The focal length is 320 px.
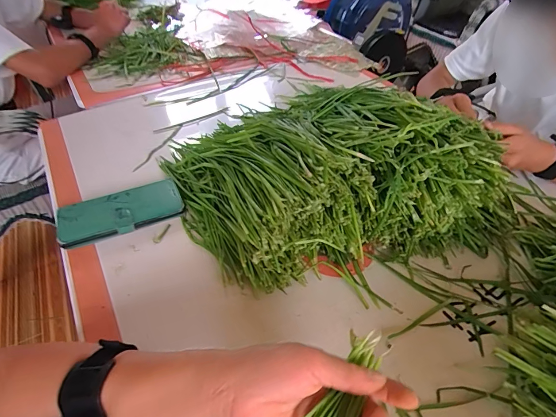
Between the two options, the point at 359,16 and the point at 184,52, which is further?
the point at 359,16

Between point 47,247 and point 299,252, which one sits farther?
point 47,247

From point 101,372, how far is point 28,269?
4.023 ft

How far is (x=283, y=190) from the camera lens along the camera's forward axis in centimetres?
35.4

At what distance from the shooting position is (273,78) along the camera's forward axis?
2.708ft

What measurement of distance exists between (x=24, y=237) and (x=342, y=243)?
1289 mm

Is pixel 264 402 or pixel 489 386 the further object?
pixel 489 386

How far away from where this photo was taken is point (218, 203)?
0.417 m

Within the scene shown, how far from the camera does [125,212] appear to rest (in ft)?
1.456

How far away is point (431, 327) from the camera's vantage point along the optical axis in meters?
0.355

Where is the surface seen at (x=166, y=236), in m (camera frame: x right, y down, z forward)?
(-0.151, 0.038, 0.437)

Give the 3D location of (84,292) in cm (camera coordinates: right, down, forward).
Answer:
(-22.6, 9.8, 37.8)

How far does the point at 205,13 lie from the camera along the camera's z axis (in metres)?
0.911

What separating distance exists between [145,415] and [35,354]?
11.1 centimetres

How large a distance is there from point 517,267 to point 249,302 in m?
0.343

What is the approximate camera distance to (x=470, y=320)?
360 mm

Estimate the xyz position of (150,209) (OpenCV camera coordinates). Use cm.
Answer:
(-17.9, 0.1, 45.4)

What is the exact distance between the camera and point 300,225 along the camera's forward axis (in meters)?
0.383

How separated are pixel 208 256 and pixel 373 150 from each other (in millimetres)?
238

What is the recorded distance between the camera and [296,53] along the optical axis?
0.925m

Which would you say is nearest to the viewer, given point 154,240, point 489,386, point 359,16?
point 489,386

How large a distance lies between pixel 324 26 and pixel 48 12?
0.868 meters

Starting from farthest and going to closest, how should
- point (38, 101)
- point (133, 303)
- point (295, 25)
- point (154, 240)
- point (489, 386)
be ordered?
1. point (38, 101)
2. point (295, 25)
3. point (154, 240)
4. point (133, 303)
5. point (489, 386)
